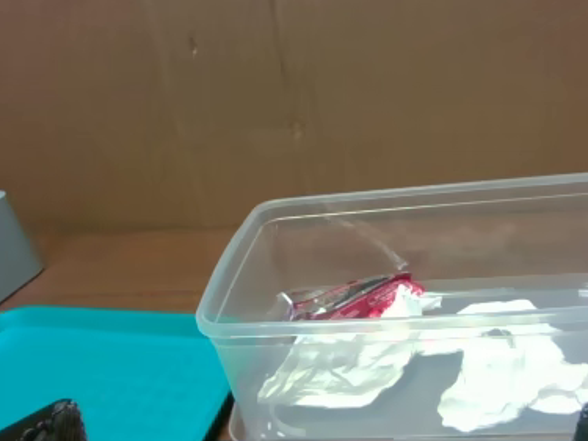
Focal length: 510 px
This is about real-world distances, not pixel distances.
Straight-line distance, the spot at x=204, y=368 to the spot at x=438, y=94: 0.375 m.
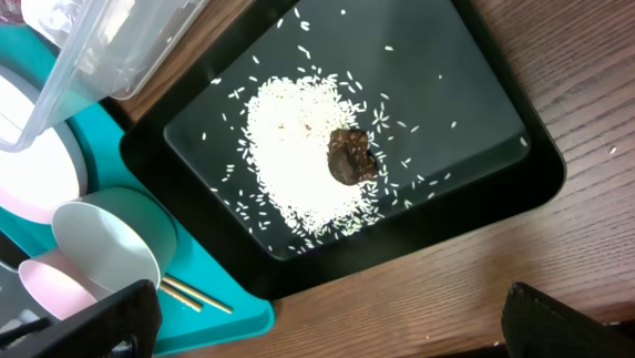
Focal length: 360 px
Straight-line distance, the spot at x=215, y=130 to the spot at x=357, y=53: 0.135 m.
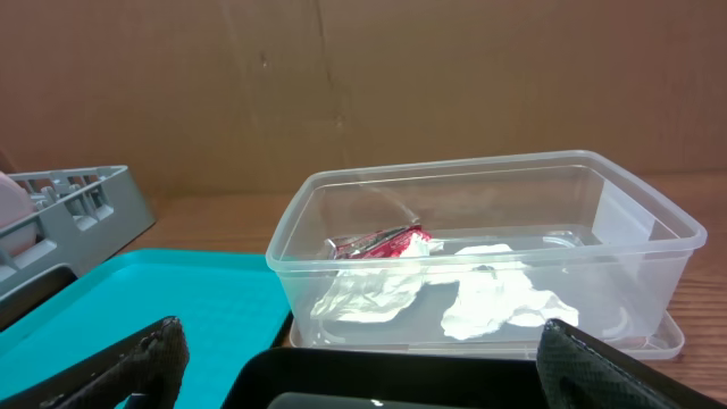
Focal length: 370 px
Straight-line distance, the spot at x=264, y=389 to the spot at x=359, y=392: 0.074 m.
